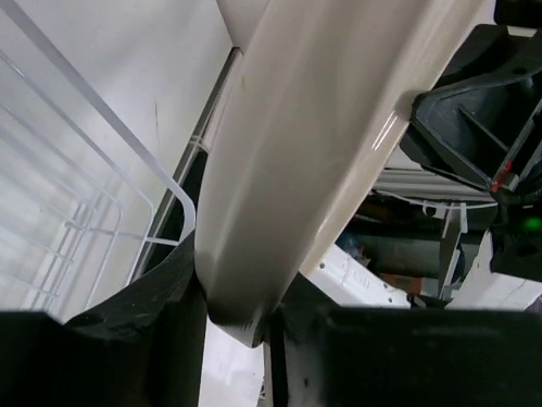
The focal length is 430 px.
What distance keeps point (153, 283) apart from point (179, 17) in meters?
0.496

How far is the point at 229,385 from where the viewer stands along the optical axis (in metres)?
0.726

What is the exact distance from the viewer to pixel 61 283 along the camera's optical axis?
373mm

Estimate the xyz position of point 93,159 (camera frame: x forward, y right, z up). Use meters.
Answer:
(0.399, -0.169, 0.042)

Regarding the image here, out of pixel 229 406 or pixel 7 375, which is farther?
pixel 229 406

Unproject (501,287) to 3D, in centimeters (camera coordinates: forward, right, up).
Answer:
(40.7, 21.5, -7.9)

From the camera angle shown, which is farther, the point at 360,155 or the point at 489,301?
the point at 489,301

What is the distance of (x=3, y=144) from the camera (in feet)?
1.020

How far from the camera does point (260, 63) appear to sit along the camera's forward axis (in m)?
0.076

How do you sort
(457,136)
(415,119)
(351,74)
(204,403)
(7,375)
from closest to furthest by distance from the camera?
(7,375)
(351,74)
(415,119)
(457,136)
(204,403)

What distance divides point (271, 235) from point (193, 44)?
52.3 cm

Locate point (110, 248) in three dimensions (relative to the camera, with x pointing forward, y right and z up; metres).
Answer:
(0.421, -0.161, -0.045)

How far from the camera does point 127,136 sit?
281 mm

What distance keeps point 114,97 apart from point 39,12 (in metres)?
0.105

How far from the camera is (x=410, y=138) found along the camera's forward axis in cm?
25.1

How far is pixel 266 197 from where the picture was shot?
3.14 inches

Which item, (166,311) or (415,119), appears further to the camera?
(415,119)

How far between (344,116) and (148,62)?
445 millimetres

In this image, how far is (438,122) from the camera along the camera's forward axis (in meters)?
0.229

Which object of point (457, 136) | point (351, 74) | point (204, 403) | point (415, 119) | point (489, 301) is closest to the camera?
point (351, 74)

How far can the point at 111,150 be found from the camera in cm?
42.0

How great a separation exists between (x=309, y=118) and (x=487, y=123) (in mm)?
219
